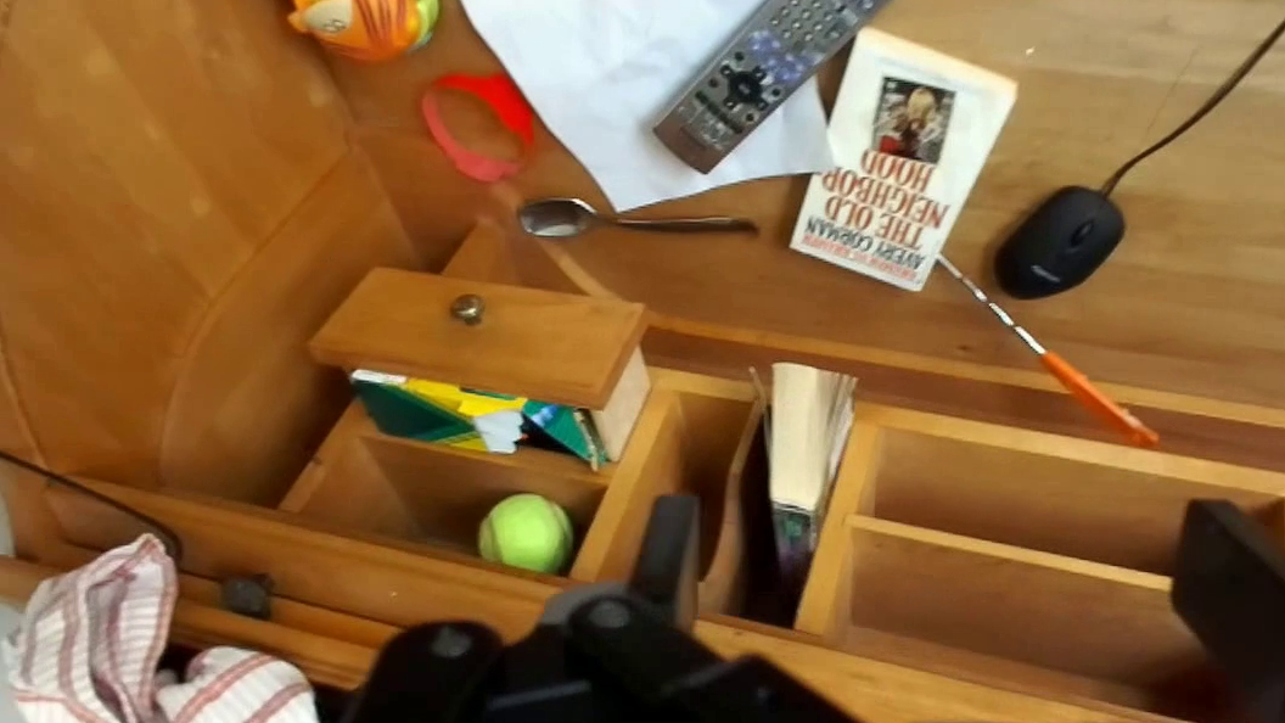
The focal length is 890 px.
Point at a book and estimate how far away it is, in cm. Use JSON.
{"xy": [922, 107], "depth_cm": 57.2}
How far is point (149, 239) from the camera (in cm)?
58.5
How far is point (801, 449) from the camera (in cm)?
53.9
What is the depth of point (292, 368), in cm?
69.7
